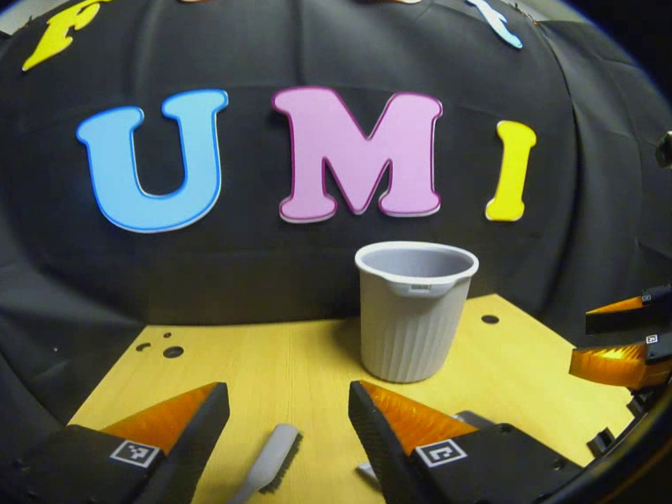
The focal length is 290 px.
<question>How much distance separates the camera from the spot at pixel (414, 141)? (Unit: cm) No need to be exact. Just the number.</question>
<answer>50</answer>
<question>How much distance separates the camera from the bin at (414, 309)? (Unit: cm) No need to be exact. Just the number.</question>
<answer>41</answer>
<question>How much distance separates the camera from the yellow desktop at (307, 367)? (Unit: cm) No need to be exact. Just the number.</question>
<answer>53</answer>
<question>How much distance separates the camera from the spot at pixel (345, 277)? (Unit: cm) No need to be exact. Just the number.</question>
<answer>61</answer>
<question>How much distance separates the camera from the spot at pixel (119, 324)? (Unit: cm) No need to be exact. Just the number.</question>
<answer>53</answer>
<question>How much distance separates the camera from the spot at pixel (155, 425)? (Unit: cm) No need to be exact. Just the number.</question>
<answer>8</answer>
